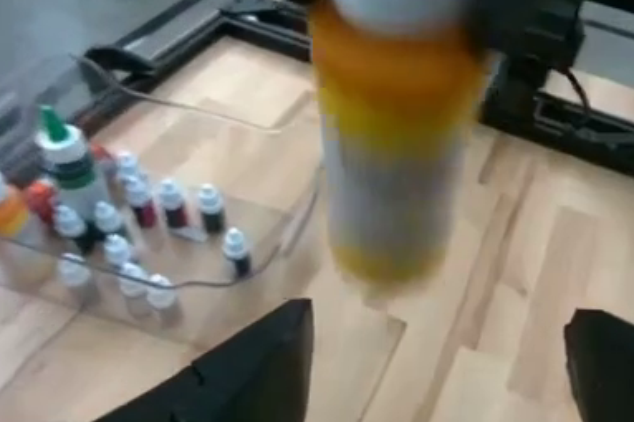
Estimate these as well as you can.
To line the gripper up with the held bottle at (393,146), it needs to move eleven millimetres left.
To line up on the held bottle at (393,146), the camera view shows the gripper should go up.
